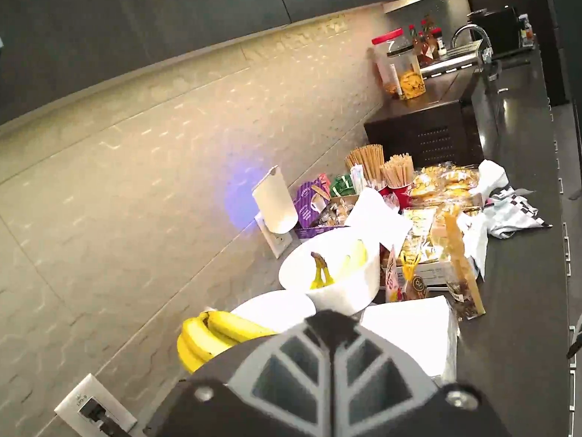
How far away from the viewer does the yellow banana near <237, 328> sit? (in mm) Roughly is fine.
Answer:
~563 mm
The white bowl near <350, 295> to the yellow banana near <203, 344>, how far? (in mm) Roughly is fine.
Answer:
~284 mm
